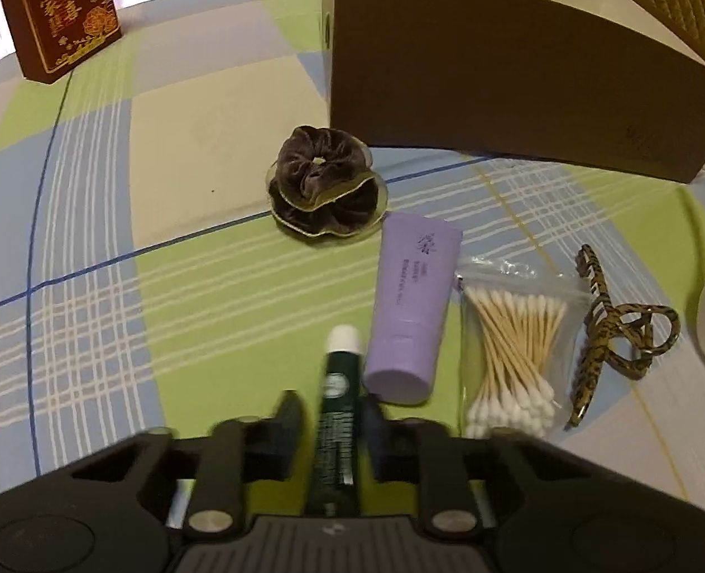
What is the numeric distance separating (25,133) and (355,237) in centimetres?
29.6

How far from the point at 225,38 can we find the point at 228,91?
4.20 inches

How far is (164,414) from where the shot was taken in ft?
0.513

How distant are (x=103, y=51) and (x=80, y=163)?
199 millimetres

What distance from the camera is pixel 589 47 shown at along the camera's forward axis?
18.3cm

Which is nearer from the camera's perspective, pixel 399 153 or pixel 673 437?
pixel 673 437

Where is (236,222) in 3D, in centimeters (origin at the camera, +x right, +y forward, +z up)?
(-6.2, 21.4, 3.4)

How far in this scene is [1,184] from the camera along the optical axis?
220 mm

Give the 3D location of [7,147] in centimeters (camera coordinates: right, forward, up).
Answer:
(-28.4, 24.2, 12.0)

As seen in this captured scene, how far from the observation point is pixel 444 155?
10.06 inches

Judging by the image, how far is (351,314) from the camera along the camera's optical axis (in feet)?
0.623

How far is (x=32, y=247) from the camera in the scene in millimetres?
195

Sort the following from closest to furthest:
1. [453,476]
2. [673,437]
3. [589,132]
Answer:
[453,476] → [673,437] → [589,132]

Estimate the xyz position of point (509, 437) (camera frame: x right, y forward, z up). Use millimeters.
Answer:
(38, 90, -36)

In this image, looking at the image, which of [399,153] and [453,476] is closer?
[453,476]

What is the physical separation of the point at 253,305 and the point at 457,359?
0.316ft

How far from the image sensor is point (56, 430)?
14.4 centimetres

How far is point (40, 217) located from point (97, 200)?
4.3 cm

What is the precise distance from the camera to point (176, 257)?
0.655 feet

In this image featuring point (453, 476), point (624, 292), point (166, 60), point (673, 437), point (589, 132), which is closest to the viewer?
point (453, 476)

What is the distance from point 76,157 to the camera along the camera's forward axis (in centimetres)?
23.6

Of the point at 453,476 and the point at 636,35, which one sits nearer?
the point at 453,476

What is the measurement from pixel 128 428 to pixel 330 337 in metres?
0.097
